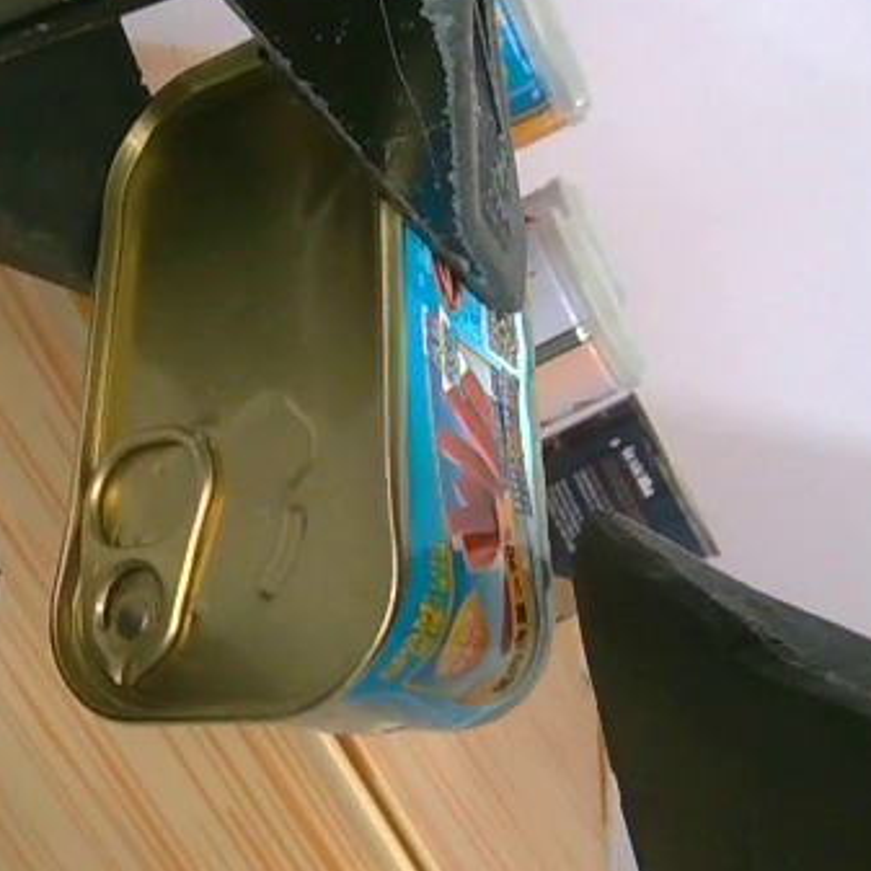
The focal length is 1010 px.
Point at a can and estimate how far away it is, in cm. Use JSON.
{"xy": [306, 544], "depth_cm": 12.0}
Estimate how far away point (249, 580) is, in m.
0.122
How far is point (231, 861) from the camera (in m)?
0.314
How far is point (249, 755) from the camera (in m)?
0.300
